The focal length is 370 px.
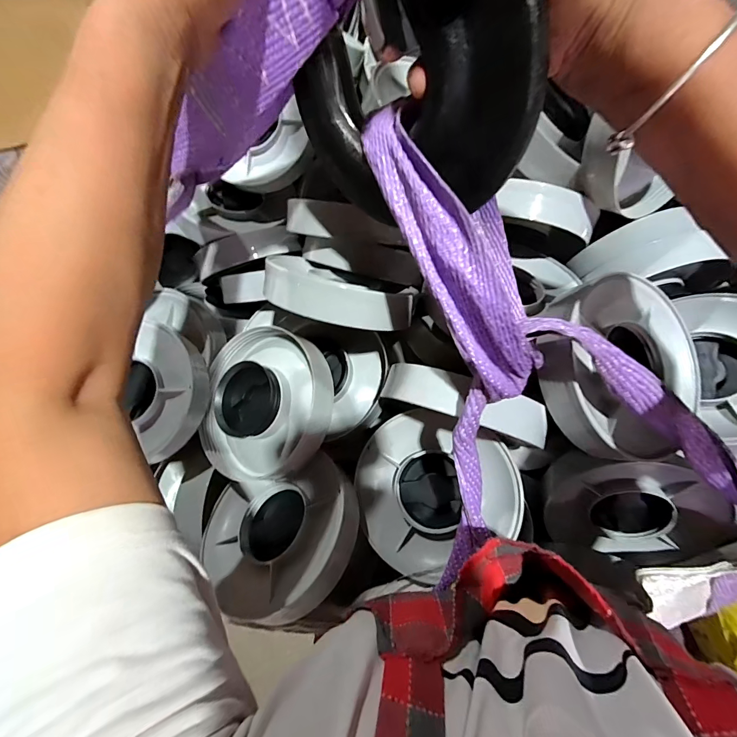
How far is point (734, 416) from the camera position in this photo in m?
0.32

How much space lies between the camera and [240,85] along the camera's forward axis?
0.26 metres

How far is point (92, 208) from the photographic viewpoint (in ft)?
0.58

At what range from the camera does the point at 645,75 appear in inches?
6.78

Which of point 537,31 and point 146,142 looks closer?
point 537,31

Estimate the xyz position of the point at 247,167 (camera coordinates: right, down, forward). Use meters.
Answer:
(-0.147, -0.245, 0.448)

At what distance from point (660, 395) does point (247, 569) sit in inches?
14.35

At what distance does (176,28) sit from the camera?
18.7 centimetres

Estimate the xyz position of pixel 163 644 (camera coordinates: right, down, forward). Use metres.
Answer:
(-0.076, 0.103, 0.137)

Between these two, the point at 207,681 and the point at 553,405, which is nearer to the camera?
the point at 207,681

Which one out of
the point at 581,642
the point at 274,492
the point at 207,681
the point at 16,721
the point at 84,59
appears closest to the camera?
the point at 16,721

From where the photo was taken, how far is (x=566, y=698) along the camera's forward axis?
162mm

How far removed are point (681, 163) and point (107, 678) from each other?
32.8 cm

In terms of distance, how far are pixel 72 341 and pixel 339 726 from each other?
210 mm

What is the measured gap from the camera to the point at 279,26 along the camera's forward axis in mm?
226

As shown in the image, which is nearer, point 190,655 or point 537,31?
point 190,655

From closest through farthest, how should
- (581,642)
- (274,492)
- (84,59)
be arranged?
(84,59) → (581,642) → (274,492)

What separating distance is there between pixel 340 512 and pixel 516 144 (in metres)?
0.29

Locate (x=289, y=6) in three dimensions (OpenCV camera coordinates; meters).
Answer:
(-0.047, -0.215, 0.219)

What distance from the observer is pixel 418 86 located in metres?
0.20

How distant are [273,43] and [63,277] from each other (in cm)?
19.4

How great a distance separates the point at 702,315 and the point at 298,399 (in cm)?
41.6

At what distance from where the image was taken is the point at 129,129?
182 mm
